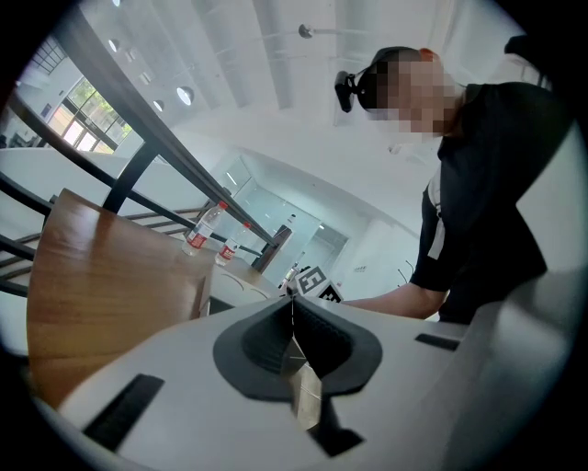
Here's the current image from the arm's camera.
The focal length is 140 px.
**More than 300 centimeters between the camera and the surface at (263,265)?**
No

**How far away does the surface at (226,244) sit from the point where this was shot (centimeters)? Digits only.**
57.5

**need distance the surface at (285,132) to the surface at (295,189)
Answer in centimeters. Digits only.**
200.4

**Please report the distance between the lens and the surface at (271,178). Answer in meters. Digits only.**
4.608

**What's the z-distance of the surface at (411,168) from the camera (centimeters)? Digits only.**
190.6

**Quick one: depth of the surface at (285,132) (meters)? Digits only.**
2.501

